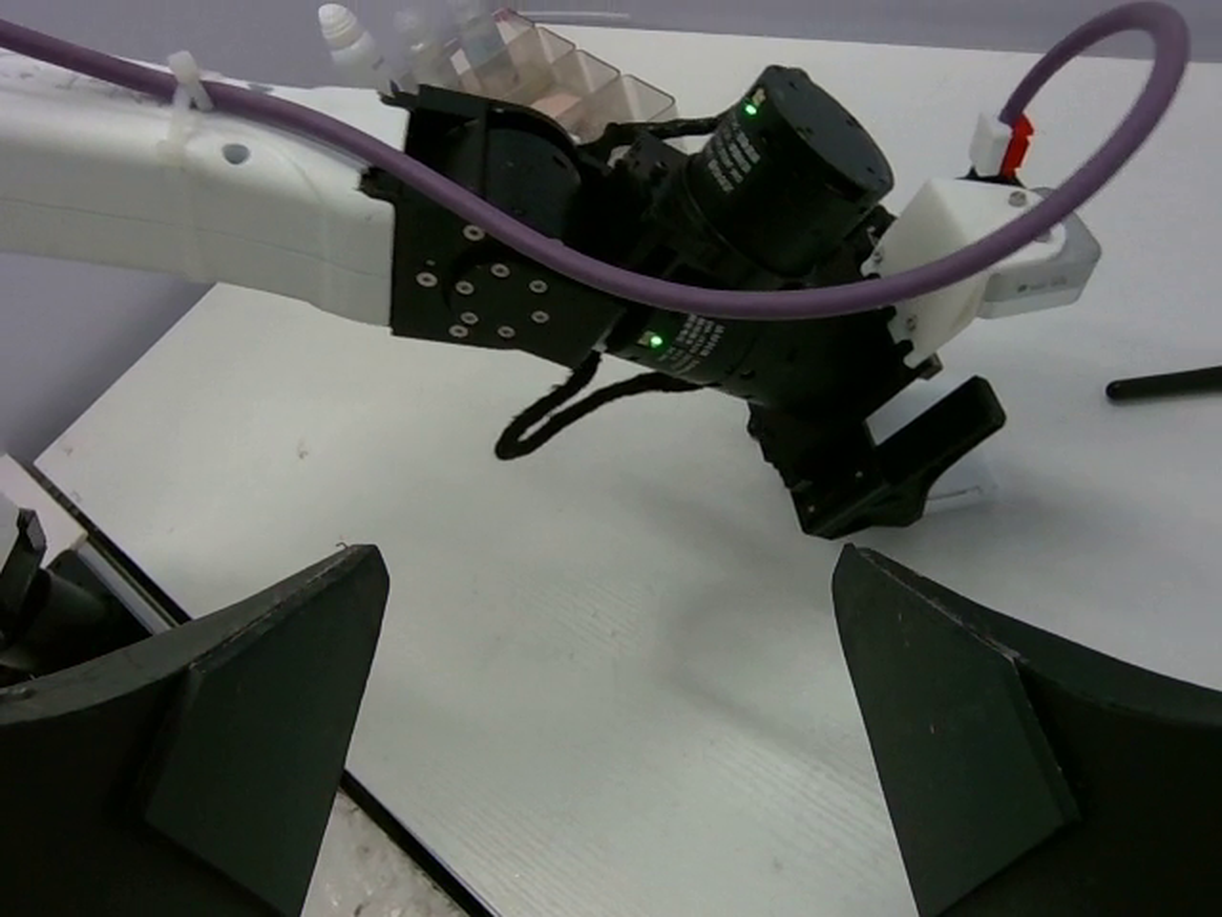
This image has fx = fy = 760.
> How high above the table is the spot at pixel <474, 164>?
26.1 cm
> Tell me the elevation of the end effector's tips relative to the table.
25.5 cm
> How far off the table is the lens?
38.3 cm
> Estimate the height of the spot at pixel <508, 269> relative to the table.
23.8 cm
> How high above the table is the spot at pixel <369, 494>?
0.0 cm
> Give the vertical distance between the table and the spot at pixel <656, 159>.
23.0 cm
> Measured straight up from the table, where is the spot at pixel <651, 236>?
22.2 cm
